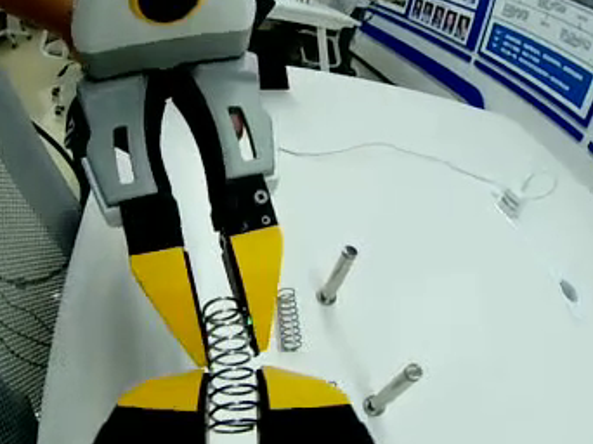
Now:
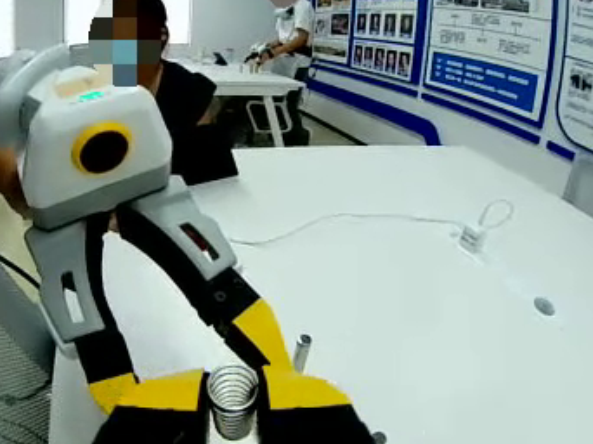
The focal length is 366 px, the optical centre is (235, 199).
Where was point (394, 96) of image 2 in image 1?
[447, 56]
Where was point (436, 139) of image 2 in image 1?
[482, 107]
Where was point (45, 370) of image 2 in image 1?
[64, 253]
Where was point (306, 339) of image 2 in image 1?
[351, 250]
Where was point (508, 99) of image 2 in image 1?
[560, 89]
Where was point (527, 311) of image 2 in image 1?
[551, 289]
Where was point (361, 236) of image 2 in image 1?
[407, 172]
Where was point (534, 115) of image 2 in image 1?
[582, 112]
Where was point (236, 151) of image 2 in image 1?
[290, 68]
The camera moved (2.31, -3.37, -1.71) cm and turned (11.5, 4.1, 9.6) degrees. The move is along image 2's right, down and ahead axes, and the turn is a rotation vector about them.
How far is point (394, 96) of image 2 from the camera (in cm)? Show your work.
In image 1: (447, 56)
Lens distortion: too large to triangulate
Depth ~ 306.7 cm
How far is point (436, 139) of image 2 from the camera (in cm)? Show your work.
In image 1: (482, 107)
Lens distortion: too large to triangulate
Depth ~ 262.9 cm
